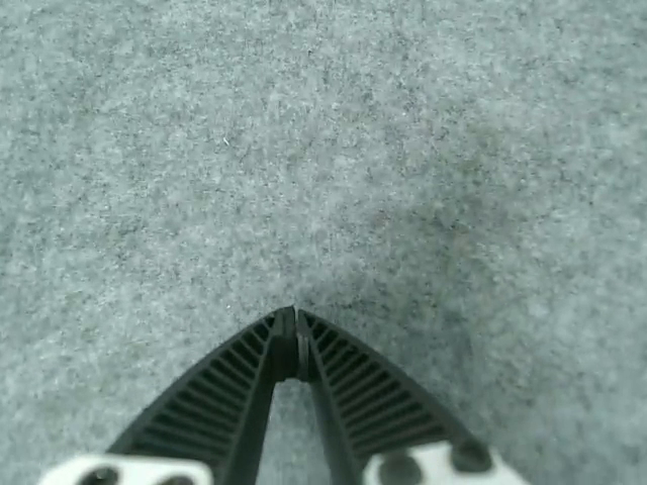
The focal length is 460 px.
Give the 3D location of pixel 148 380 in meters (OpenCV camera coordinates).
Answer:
(-0.056, 0.044, 0.149)

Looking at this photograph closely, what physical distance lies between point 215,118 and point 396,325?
105 mm

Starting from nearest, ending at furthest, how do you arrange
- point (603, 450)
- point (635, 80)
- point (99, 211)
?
point (603, 450)
point (99, 211)
point (635, 80)

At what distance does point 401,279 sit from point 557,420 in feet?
0.219

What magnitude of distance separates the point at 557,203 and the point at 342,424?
0.424 feet

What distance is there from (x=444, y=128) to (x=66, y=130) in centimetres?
14.6

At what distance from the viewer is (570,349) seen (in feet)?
0.509

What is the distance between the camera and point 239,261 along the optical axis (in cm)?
16.2

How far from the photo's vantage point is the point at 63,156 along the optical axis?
0.172 metres

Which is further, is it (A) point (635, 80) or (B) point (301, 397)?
(A) point (635, 80)

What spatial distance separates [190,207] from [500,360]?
0.121 metres

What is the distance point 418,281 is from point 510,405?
0.162ft

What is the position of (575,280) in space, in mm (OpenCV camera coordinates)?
(90, 13, 162)

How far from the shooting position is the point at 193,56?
18.8 cm

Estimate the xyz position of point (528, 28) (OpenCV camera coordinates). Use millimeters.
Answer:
(88, -92, 196)

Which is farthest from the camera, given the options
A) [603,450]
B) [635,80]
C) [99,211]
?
[635,80]

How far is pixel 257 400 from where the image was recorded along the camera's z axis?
99 mm

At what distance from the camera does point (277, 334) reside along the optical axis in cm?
11.7

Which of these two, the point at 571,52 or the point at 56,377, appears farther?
the point at 571,52

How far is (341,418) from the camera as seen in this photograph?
3.48 inches

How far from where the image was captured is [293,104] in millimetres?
182

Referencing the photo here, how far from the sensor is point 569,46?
19.3 centimetres

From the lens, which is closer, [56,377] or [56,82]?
[56,377]
